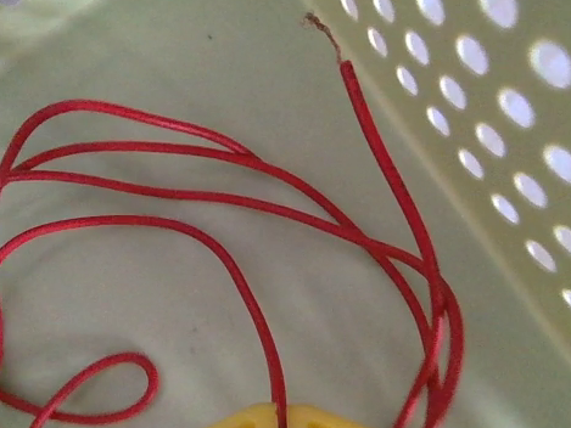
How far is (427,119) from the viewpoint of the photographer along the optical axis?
137 millimetres

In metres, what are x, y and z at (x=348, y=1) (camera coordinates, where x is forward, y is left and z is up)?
(0.143, -0.018, 0.061)

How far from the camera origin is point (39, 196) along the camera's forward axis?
6.64 inches

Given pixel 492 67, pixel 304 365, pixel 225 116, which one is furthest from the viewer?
pixel 225 116

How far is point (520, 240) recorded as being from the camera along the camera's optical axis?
0.125 meters

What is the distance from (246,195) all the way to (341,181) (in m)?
0.031

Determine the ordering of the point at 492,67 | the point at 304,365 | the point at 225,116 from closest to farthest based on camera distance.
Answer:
the point at 492,67
the point at 304,365
the point at 225,116

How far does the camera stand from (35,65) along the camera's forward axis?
0.182 m

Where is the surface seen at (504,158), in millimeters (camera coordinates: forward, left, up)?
(113, -51, 13)

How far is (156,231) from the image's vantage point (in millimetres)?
159

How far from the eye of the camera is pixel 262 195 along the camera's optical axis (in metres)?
0.157

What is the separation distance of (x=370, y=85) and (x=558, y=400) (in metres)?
0.108

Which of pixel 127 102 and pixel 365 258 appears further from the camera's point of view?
pixel 127 102

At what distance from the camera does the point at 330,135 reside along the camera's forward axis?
6.23 inches

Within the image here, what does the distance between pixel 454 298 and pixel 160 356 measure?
9.2 cm

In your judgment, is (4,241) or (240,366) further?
(4,241)

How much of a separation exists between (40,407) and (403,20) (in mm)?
158

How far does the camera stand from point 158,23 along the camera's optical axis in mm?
178

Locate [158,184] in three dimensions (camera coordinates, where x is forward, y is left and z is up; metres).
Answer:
(0.163, 0.043, 0.010)

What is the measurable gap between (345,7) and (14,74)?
0.413ft

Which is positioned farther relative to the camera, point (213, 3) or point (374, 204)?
point (213, 3)

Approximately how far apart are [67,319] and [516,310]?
0.141 metres

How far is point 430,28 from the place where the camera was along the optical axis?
11.4cm
